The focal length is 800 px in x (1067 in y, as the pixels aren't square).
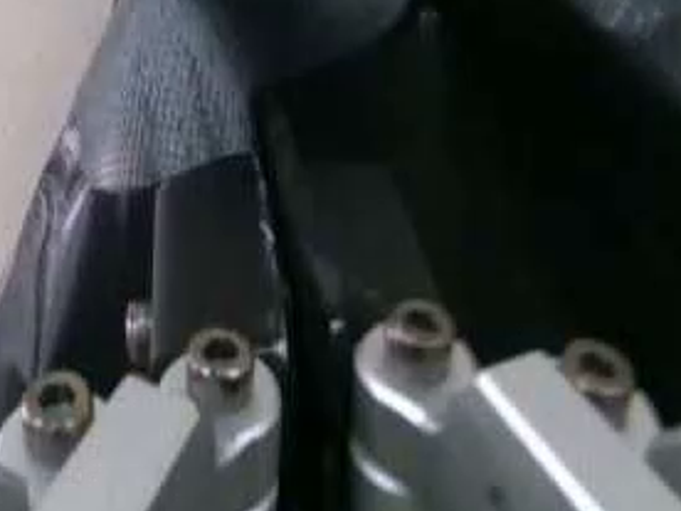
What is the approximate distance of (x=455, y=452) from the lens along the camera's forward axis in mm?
86

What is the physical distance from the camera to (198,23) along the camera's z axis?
0.357 ft

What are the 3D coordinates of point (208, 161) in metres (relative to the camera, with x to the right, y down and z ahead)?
(-0.018, -0.010, 0.111)

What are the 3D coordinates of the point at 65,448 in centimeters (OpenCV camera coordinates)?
(-2.9, 1.5, 8.2)

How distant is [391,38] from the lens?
12.3 cm

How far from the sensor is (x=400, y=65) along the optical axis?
0.416 feet

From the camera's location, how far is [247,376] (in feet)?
0.284

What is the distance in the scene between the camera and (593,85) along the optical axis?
0.127 m

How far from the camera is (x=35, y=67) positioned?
0.630 ft

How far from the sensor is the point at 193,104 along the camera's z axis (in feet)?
0.357

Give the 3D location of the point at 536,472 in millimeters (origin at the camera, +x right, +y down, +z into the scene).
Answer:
(16, 14, 77)

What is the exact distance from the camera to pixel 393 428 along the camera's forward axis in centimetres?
8.8
